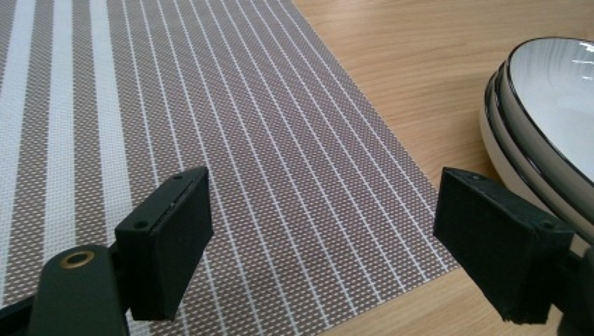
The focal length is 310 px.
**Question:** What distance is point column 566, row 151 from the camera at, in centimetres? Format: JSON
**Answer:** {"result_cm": 18.0}

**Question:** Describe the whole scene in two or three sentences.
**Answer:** A woven grey-brown placemat with pale stripes lies on a light wood-grain surface. A stack of white dishes with dark rims sits at the right edge, partly out of view. Two dark gripper fingers reach into the lower part of the photo, with nothing held between them.

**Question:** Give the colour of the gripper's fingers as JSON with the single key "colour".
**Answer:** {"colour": "black"}

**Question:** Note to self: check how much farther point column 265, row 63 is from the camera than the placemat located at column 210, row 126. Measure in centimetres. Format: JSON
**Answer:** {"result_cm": 4.3}

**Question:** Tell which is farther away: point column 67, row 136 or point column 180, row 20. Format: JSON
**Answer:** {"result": "point column 180, row 20"}

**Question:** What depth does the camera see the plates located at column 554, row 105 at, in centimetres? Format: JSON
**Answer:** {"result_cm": 20.0}

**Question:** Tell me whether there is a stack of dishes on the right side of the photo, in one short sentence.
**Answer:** Yes, there is a stack of dishes on the right.

